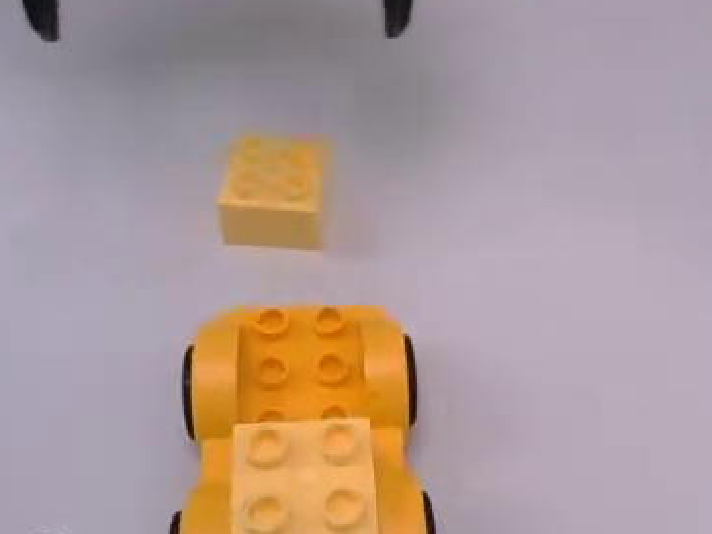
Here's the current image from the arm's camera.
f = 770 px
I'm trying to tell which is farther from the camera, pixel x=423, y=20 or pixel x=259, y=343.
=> Pixel x=423, y=20 is farther.
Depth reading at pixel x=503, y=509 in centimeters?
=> Its depth is about 20.7 centimeters.
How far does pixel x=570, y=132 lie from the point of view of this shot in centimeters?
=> 31.0 centimeters or so.
